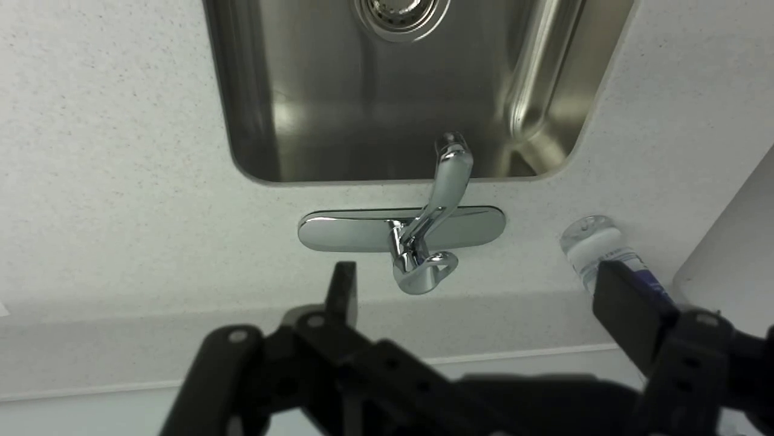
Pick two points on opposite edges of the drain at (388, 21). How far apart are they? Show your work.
True span ≈ 9.8 cm
Endpoints: (361, 21), (440, 21)
Span in pixels = 440 - 361 = 79 px
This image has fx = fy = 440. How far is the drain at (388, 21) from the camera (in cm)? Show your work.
Depth = focal length · true span / span in pixels = 440 · 9.8 / 79 = 54.6 cm
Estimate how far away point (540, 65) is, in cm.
56.9
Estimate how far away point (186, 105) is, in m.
0.409
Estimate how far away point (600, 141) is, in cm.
50.1
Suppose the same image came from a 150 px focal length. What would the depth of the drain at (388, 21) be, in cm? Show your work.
Depth = focal length · true span / span in pixels = 150 · 9.8 / 79 = 18.6 cm
